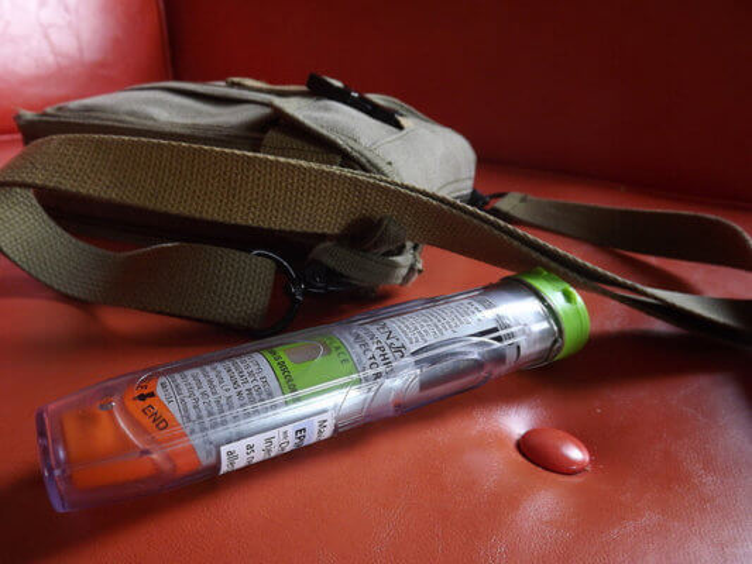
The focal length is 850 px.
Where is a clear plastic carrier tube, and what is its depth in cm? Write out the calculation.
Location: (295, 388)
Opposite edges: (41, 464), (583, 308)
Size in pixels = √((583 − 41)² + (464 − 308)²) = 564 px
True size ≈ 15.3 cm
Distance = focal length × true size / size in pixels = 850 × 15.3 / 564 = 23.1 cm
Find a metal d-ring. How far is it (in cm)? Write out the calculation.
Location: (289, 291)
Opposite edges: (281, 330), (284, 260)
Size in pixels = √((284 − 281)² + (330 − 260)²) = 70 px
True size ≈ 2.4 cm
Distance = focal length × true size / size in pixels = 850 × 2.4 / 70 = 29.1 cm
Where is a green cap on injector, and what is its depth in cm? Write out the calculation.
Location: (562, 308)
Opposite edges: (538, 268), (583, 346)
Size in pixels = √((583 − 538)² + (346 − 268)²) = 90 px
True size ≈ 2.9 cm
Distance = focal length × true size / size in pixels = 850 × 2.9 / 90 = 27.4 cm
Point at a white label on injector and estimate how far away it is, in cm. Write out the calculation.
Location: (275, 442)
Opposite edges: (220, 460), (333, 422)
Size in pixels = √((333 − 220)² + (460 − 422)²) = 119 px
True size ≈ 3.1 cm
Distance = focal length × true size / size in pixels = 850 × 3.1 / 119 = 22.1 cm
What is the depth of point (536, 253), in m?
0.297
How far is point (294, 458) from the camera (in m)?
0.238
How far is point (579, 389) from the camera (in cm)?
27.9
